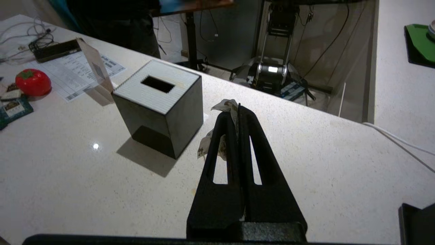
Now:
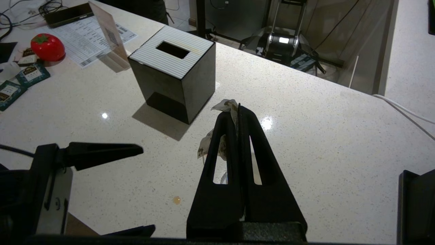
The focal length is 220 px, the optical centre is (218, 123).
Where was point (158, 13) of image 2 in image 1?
[152, 45]
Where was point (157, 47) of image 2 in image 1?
[142, 81]
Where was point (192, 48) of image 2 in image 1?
[178, 82]
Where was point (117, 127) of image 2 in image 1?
[100, 164]
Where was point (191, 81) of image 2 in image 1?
[177, 116]
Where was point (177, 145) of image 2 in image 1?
[163, 182]
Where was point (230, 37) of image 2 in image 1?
[222, 66]
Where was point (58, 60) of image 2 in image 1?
[43, 95]
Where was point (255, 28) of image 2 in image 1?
[245, 58]
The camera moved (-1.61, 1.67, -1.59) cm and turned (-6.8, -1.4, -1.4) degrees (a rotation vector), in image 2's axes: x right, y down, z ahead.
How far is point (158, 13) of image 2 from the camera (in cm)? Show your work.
In image 1: (152, 45)
Lens distortion: small
Without the rotation = (152, 45) rotated by (6.8, 1.4, 1.4) degrees = (157, 13)
Disparity in x = 157 - 158 = -1 px, too small to triangulate
Depth by eye ≈ 105.6 cm
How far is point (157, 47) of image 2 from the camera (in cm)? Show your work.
In image 1: (142, 81)
Lens distortion: small
Without the rotation = (142, 81) rotated by (6.8, 1.4, 1.4) degrees = (147, 52)
Disparity in x = 147 - 157 = -10 px
Pixels from centre = 147 - 218 = -71 px
Depth = (focal length * move right - pixels from centre * move ahead) / disparity = (220 * (-1.61) - (-71) * (-1.59)) / (-10) = (-354.2 - 112.89) / (-10) = -467.09 / (-10) = 46.7 cm
